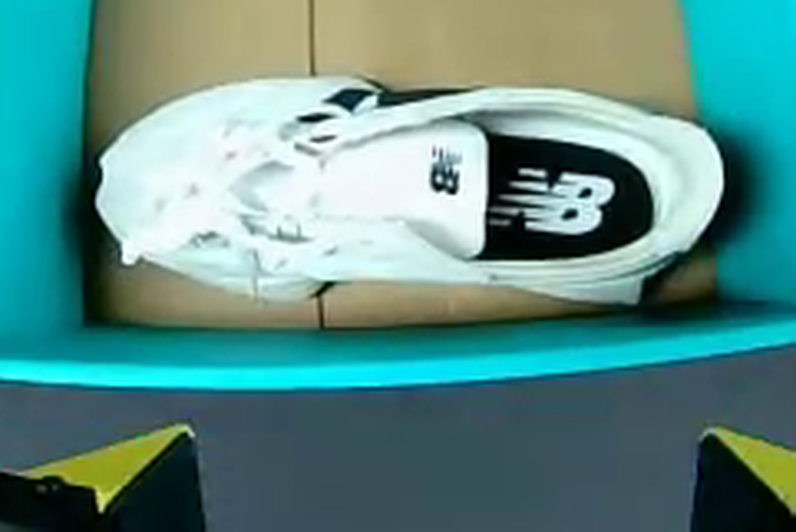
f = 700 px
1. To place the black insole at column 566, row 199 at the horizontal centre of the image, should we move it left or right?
left
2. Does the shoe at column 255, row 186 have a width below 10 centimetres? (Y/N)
Y
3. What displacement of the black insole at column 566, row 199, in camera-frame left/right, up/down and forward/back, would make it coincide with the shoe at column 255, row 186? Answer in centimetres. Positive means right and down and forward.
[-13.4, -0.6, -3.0]
